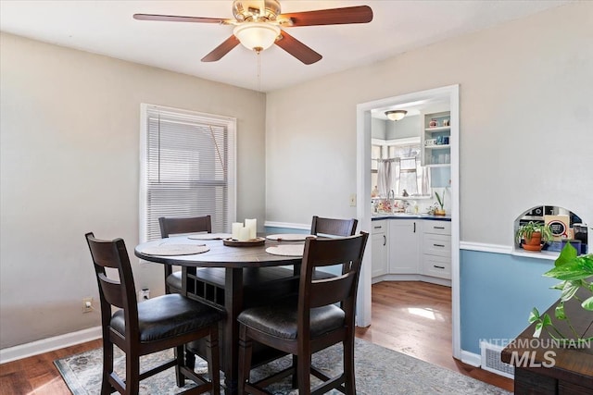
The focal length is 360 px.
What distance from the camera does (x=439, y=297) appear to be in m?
4.14

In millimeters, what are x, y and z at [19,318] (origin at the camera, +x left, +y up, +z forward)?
(2046, -898, 2666)

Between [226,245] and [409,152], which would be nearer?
[226,245]

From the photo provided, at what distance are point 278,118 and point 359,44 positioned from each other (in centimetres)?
152

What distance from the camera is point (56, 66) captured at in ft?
9.26

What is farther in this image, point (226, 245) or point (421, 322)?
point (421, 322)

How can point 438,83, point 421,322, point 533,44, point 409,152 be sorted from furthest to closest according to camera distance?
point 409,152
point 421,322
point 438,83
point 533,44

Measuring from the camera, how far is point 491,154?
8.21 ft

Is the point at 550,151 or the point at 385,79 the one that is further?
the point at 385,79

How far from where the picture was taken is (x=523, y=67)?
7.76ft

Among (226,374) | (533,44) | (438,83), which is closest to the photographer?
(226,374)

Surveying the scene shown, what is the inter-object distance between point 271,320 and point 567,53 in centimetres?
236

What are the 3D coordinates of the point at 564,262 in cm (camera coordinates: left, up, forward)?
(-57, -14, 77)

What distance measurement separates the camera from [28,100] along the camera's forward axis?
8.82 ft

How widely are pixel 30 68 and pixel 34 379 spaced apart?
2203mm

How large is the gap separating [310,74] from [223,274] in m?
2.25

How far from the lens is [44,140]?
276 centimetres

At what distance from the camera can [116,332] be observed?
5.66ft

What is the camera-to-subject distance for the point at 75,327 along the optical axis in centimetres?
292

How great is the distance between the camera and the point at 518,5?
221 cm

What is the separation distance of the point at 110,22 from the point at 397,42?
2.07m

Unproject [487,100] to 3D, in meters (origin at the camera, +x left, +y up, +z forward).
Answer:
(-1.34, 0.68, 2.52)

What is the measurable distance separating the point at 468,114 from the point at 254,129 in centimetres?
235
